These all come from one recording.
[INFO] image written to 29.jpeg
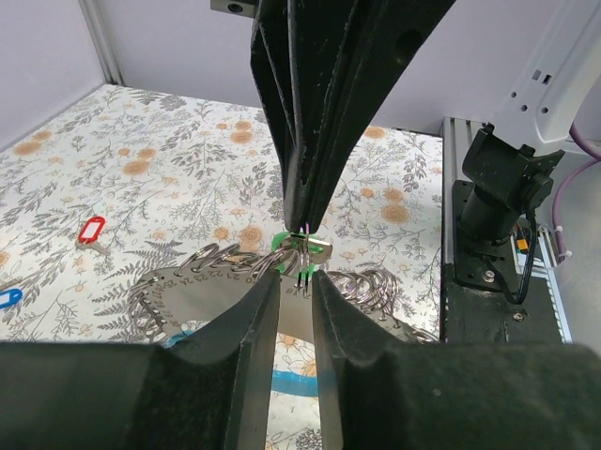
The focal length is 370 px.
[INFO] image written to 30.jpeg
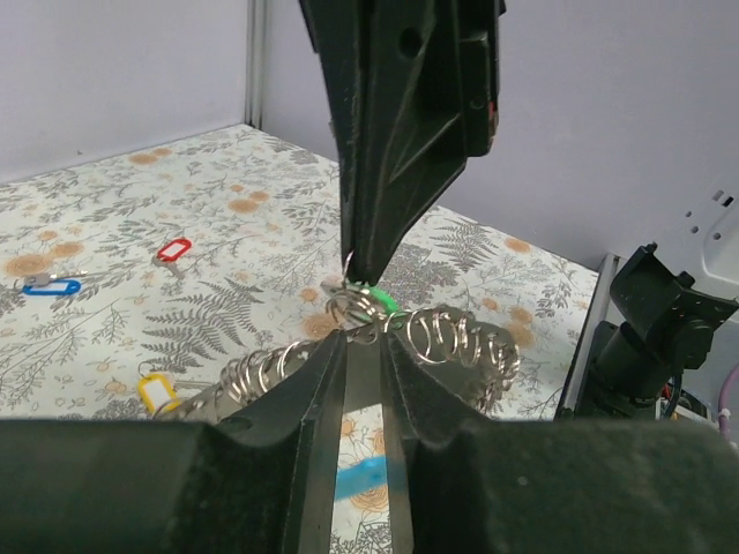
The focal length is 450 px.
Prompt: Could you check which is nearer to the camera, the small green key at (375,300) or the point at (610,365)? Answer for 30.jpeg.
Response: the small green key at (375,300)

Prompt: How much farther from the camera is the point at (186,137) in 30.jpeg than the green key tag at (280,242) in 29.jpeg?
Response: 673mm

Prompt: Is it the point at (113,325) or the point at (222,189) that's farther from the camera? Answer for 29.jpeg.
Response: the point at (222,189)

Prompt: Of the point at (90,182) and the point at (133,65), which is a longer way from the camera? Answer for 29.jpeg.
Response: the point at (133,65)

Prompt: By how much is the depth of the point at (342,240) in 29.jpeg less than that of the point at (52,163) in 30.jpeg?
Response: 160mm

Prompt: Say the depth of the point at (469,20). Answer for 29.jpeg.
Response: 594mm

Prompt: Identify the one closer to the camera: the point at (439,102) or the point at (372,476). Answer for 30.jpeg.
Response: the point at (439,102)

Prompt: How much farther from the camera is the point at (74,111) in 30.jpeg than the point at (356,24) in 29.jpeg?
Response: 534mm

